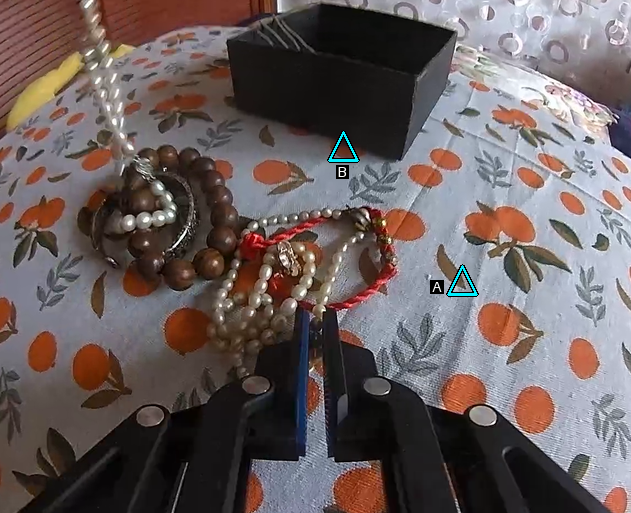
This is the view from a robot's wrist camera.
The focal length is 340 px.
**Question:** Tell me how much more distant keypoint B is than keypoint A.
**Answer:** Around 5.5 cm.

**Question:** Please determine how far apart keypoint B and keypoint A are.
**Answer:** Around 10.8 cm.

